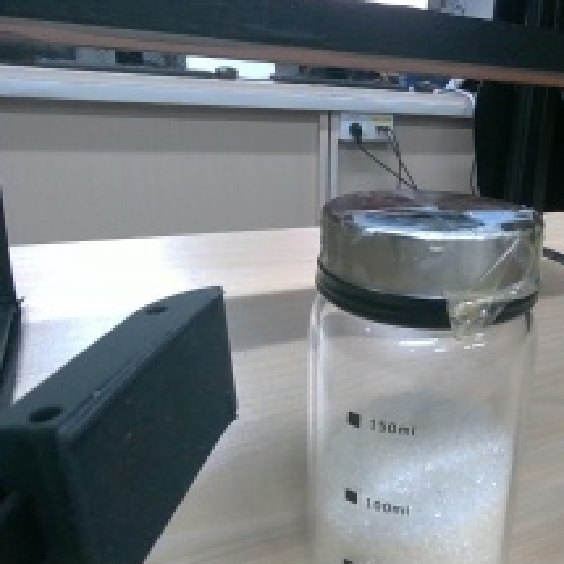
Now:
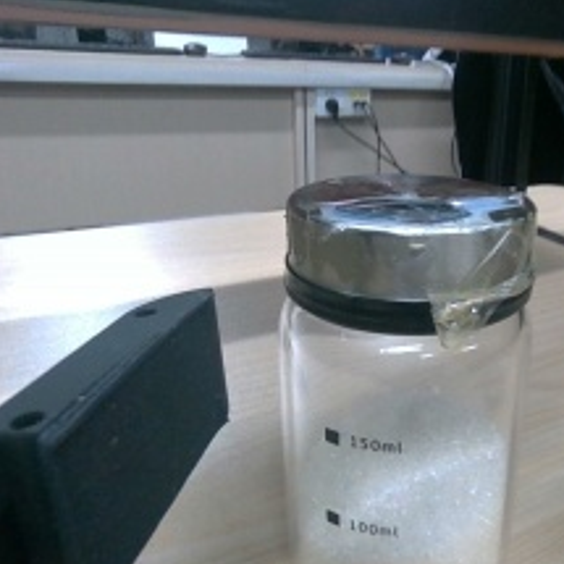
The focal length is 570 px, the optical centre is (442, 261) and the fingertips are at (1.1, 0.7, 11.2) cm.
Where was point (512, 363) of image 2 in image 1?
[519, 364]
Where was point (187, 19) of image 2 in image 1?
[235, 48]
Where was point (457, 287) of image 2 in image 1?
[470, 287]
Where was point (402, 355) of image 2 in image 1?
[419, 348]
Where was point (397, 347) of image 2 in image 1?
[415, 340]
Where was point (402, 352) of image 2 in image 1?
[419, 345]
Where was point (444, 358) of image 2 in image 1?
[456, 352]
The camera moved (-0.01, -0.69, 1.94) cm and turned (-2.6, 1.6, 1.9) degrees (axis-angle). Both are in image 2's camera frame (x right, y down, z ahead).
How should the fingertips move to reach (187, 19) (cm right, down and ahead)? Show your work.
Same point in image 1: (235, 48)
Lens distortion: small
With the camera's turn undone = (235, 48) rotated by (2.6, -1.6, -1.9) degrees = (205, 23)
Shift in x = 205 - 187 = 18 px
Pixels from centre = 205 - 442 = -237 px
Depth = (focal length * move right - pixels from centre * move ahead) / shift = (570 * (-0.01) - (-237) * 1.94) / 18 = (-5.7 - (-459.78)) / 18 = 454.08 / 18 = 25.2 cm
Right of the camera: about -11.4 cm
Down from the camera: about -10.8 cm
From the fingertips = (right, down, depth) - fingertips = (-11.4, -10.8, 25.2) - (1.1, 0.7, 11.2) = (-12.5, -11.5, 14.0) cm
Would the fingertips close on that exact spot? no
